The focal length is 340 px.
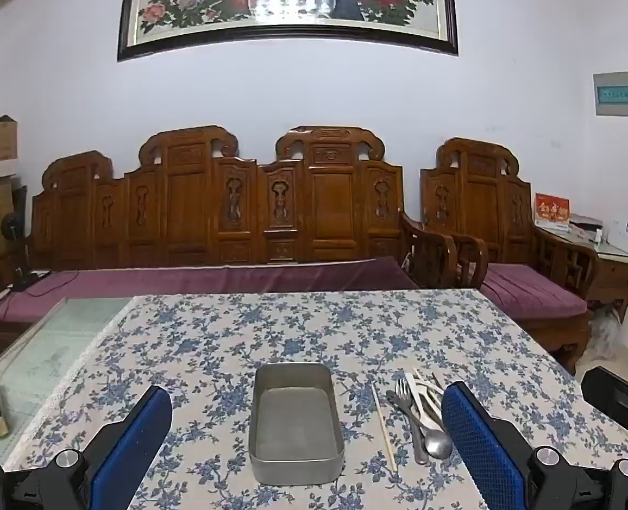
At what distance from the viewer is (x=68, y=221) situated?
1498mm

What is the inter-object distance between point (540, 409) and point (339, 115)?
58.43 inches

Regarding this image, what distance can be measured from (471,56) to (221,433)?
2.013 metres

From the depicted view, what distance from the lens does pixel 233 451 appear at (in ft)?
1.337

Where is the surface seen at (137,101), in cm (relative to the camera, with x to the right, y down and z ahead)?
(-91.6, -84.1, 145.8)

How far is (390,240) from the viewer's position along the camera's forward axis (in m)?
1.596

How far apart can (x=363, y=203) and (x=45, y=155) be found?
6.181 ft

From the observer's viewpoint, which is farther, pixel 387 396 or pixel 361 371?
pixel 361 371

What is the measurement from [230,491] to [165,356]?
1.214ft

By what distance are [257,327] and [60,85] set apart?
1.930 m

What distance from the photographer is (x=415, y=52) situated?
147.5 cm

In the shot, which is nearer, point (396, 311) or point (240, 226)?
point (396, 311)

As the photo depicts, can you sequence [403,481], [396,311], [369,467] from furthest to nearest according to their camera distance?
[396,311], [369,467], [403,481]

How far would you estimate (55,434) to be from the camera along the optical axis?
370mm

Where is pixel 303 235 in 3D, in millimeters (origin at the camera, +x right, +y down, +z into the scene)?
(-50, -90, 1575)

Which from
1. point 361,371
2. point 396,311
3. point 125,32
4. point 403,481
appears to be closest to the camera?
point 403,481

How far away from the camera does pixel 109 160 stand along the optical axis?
1509 millimetres

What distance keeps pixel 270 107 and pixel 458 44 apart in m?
1.099

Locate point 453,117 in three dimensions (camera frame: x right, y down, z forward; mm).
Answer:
(737, -750, 1564)

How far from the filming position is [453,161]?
160.9cm

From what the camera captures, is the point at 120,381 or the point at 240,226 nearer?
the point at 120,381

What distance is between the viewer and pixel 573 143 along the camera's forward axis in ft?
5.187

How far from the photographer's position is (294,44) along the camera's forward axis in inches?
56.95
